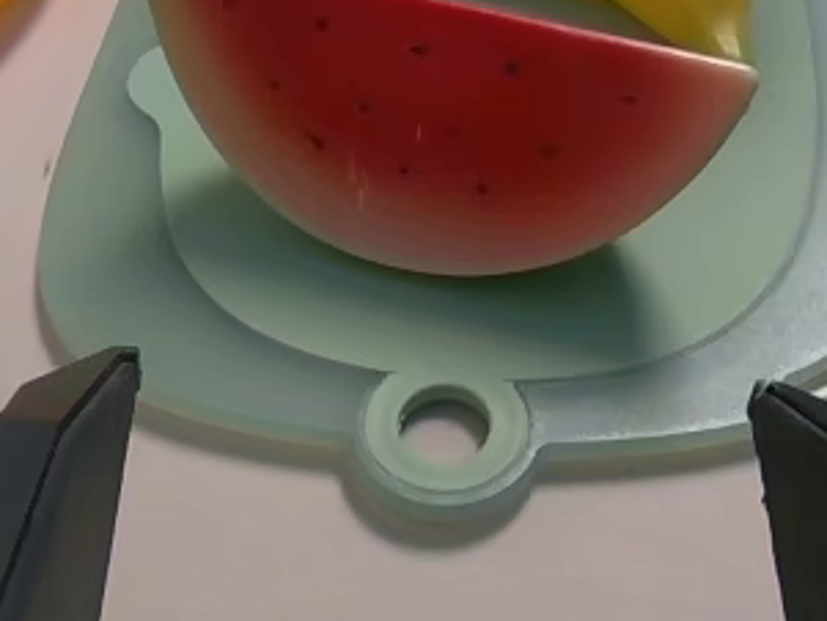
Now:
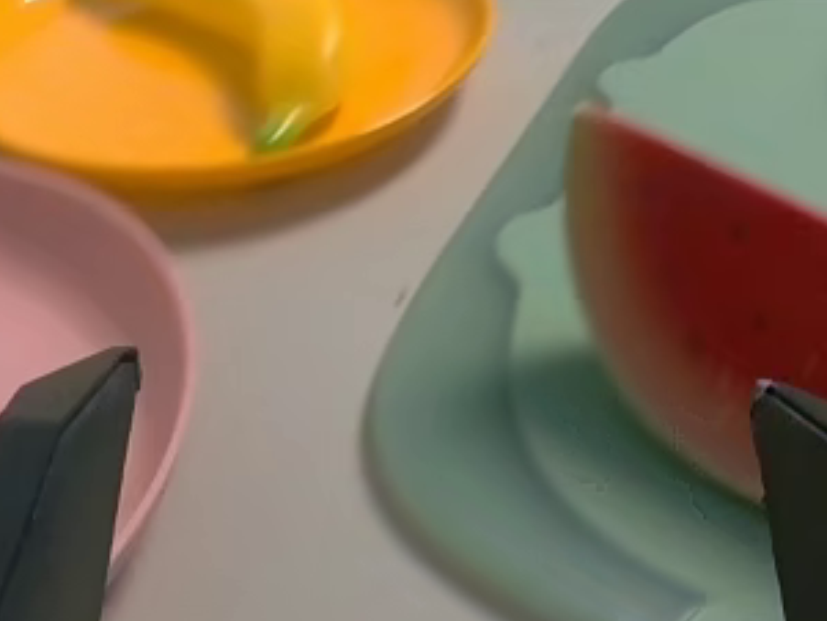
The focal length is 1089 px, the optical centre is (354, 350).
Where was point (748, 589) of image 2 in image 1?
[421, 352]
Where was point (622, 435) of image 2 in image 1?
[283, 243]
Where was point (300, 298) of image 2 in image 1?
out of view
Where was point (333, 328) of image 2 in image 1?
out of view
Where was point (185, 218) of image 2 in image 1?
out of view
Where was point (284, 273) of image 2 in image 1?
out of view
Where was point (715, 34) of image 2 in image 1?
out of view
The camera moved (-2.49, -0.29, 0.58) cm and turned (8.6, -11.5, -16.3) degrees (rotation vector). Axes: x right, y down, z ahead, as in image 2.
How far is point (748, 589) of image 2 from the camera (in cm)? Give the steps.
Same point in image 1: (421, 352)
Lens distortion: small
With the camera's turn undone = (421, 352) rotated by (-8.6, 11.5, 16.3) degrees = (619, 570)
Parallax in x = 619 - 748 = -129 px
Pixels from centre = 619 - 354 = 265 px
Depth = (focal length * move right - pixels from centre * move ahead) / parallax = (1089 * (-2.49) - 265 * 0.58) / (-129) = (-2711.61 - 153.7) / (-129) = -2865.31 / (-129) = 22.2 cm
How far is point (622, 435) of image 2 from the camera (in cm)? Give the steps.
Same point in image 1: (283, 243)
Lens distortion: small
With the camera's turn undone = (283, 243) rotated by (-8.6, 11.5, 16.3) degrees = (510, 420)
Parallax in x = 510 - 622 = -112 px
Pixels from centre = 510 - 354 = 156 px
Depth = (focal length * move right - pixels from centre * move ahead) / parallax = (1089 * (-2.49) - 156 * 0.58) / (-112) = (-2711.61 - 90.48) / (-112) = -2802.09 / (-112) = 25.0 cm
